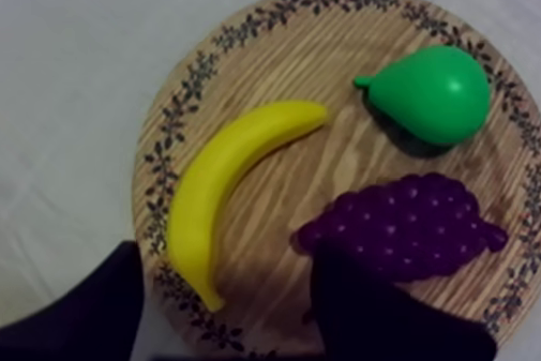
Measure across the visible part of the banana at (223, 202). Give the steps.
Physical size ≈ 13.5 cm
Endpoints: (181, 276), (281, 101)
Size in the image = √((281 − 181)² + (276 − 101)²) = 202 px
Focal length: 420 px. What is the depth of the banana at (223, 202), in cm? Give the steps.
Depth = focal length × physical size ÷ size in the image = 420 × 13.5 ÷ 202 = 28.1 cm
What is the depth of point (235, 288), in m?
0.28
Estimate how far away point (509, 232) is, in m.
0.25
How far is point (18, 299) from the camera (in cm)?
31.9
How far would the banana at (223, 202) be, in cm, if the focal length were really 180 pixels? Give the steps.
Depth = focal length × physical size ÷ size in the image = 180 × 13.5 ÷ 202 = 12.0 cm
